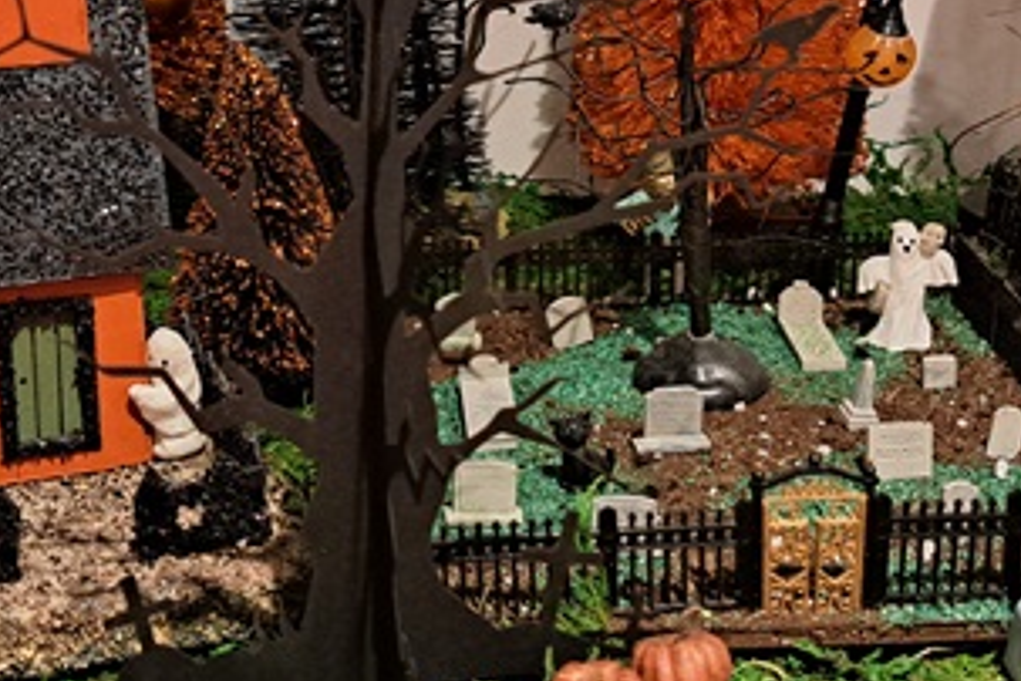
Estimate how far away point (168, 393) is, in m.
0.528
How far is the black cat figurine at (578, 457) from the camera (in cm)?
56.6
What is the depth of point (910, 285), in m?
0.668
